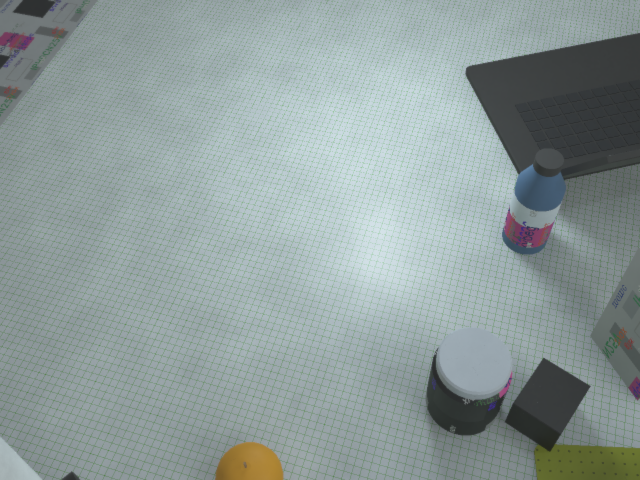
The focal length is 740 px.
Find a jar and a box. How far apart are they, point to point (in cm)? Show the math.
Jar: at (468, 381), depth ≈ 68.7 cm
Box: at (546, 404), depth ≈ 72.5 cm
Offset in the image plane ≈ 9.0 cm
Depth offset = 72.5 - 68.7 = 3.8 cm
Total distance = √(offset in the image plane² + depth offset²) = √(9.0² + 3.8²) = 9.8 cm
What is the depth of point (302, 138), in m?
1.017
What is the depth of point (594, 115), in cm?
100.5
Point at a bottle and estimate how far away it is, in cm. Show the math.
Location: (535, 203)
Edge pixels: (513, 193), (558, 208)
Span in the image = √((558 - 513)² + (208 - 193)²) = 47 px
Actual span ≈ 5.3 cm
Depth = focal length · actual span / span in the image = 740 · 5.3 / 47 = 83.4 cm
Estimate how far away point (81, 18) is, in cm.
228.6
